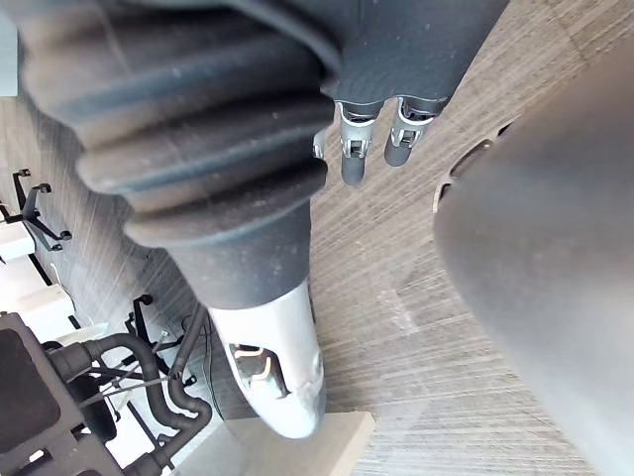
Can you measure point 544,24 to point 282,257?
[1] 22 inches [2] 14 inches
1
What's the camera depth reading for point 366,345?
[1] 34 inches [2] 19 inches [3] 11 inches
1
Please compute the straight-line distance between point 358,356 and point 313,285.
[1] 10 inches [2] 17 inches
1
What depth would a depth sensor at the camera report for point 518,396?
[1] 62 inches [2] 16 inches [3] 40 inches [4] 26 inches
4
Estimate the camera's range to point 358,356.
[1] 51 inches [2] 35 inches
2
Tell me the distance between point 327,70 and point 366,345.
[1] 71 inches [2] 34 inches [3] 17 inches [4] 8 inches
2
